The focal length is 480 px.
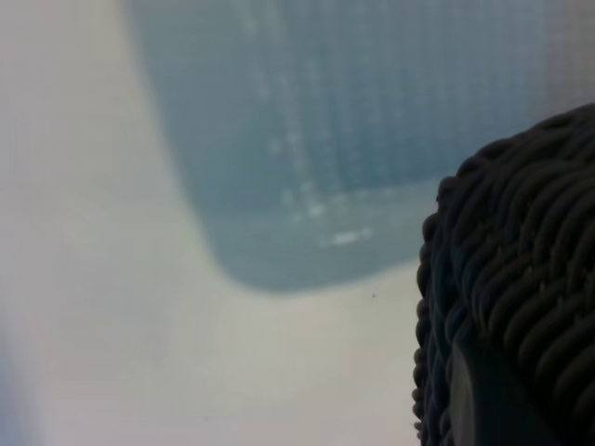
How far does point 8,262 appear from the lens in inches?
9.07

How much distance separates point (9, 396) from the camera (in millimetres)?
259

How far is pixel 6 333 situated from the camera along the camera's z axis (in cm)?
24.5
